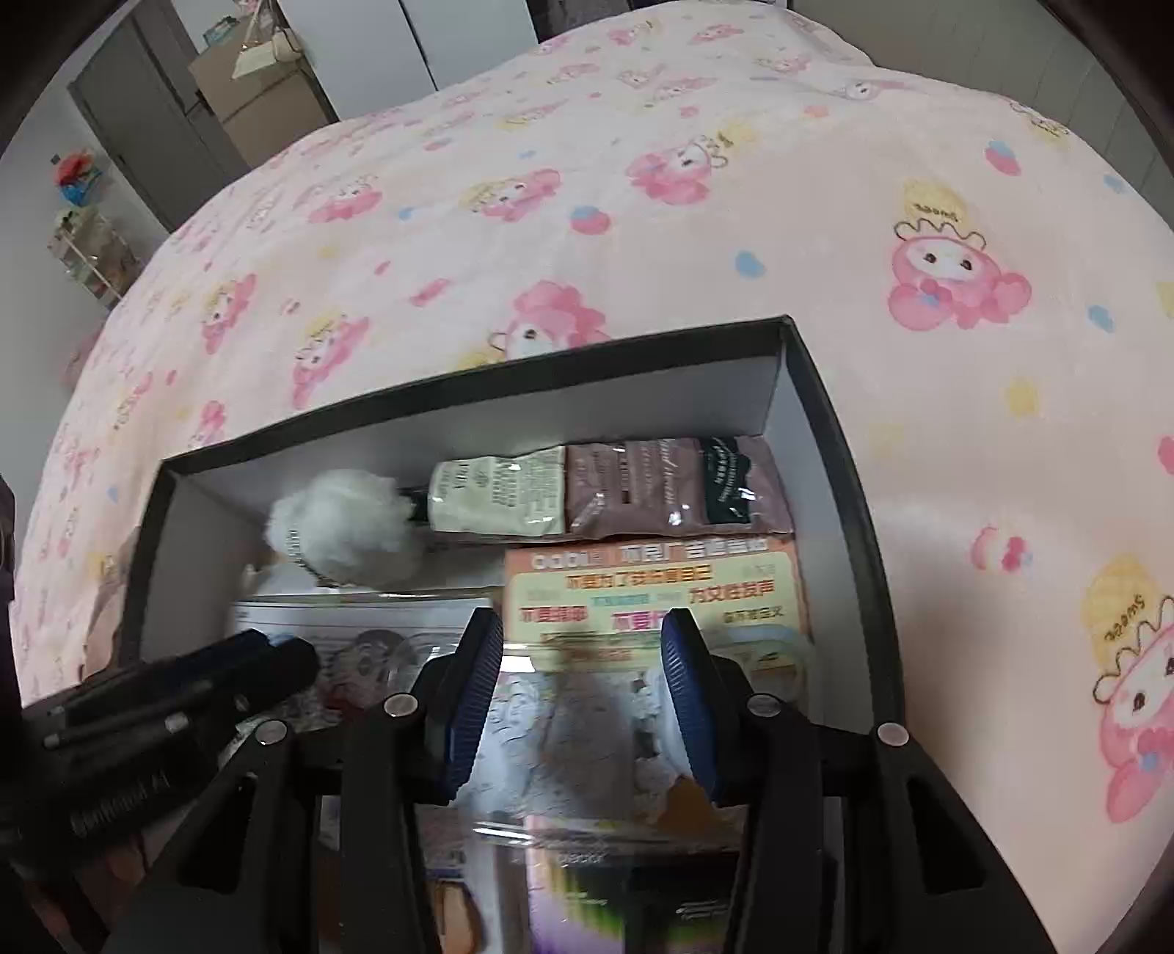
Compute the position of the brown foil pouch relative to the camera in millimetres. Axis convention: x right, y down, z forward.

[32, -7, 152]

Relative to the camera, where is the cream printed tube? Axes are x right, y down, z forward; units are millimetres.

[-29, -4, 159]

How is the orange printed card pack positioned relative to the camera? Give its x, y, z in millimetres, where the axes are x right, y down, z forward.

[25, 29, 152]

